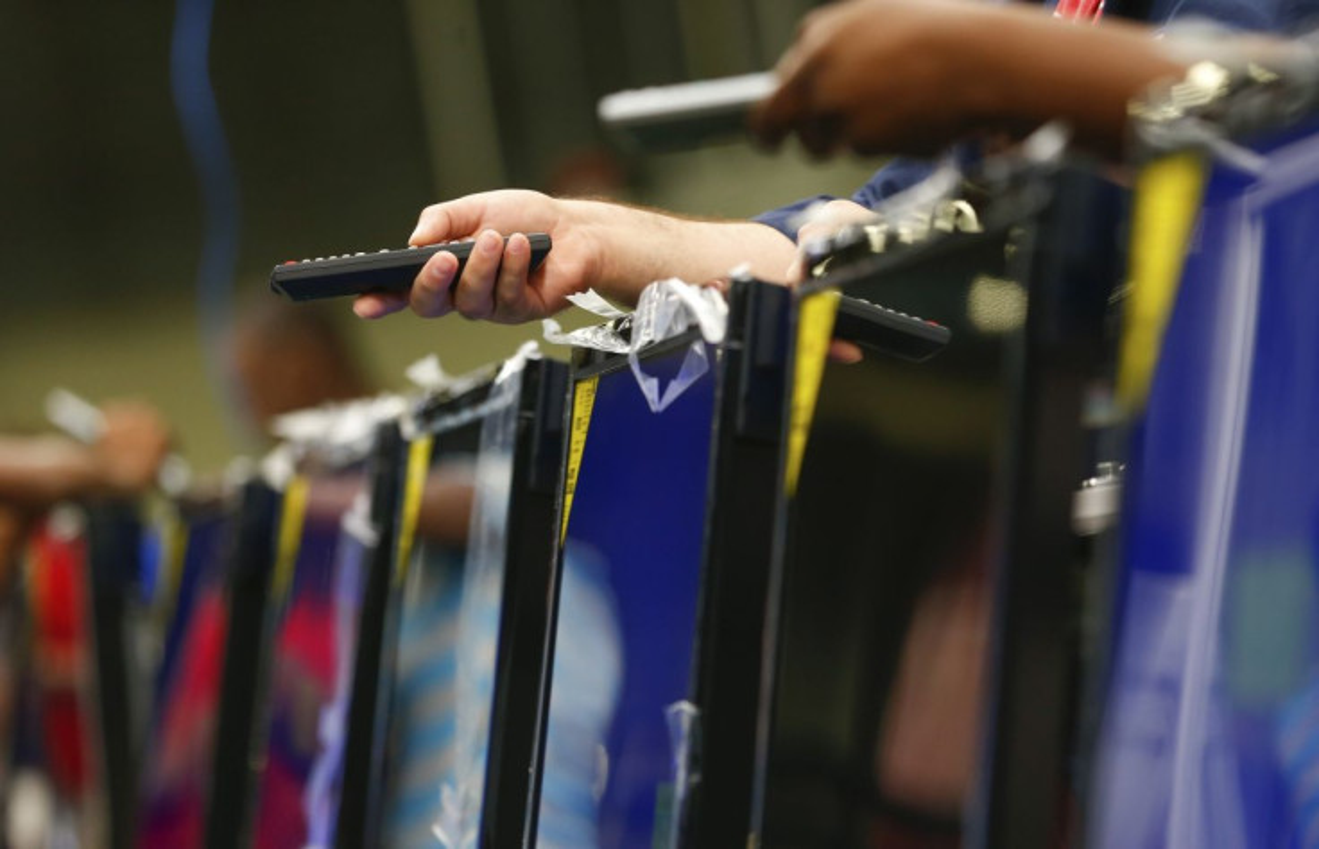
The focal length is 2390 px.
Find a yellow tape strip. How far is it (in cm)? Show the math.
Location: (1156, 265)
Edges: (1128, 411), (1178, 154)
Apparent size = √((1178 - 1128)² + (411 - 154)²) = 262 px
Actual size ≈ 11.6 cm
Depth = focal length · actual size / apparent size = 2390 · 11.6 / 262 = 105.8 cm
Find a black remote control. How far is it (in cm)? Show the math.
Location: (375, 269)
Edges: (271, 287), (547, 244)
Apparent size = √((547 - 271)² + (287 - 244)²) = 279 px
Actual size ≈ 16.8 cm
Depth = focal length · actual size / apparent size = 2390 · 16.8 / 279 = 143.9 cm
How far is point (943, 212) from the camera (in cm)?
117.5
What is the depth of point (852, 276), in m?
1.23
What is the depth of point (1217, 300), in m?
1.06
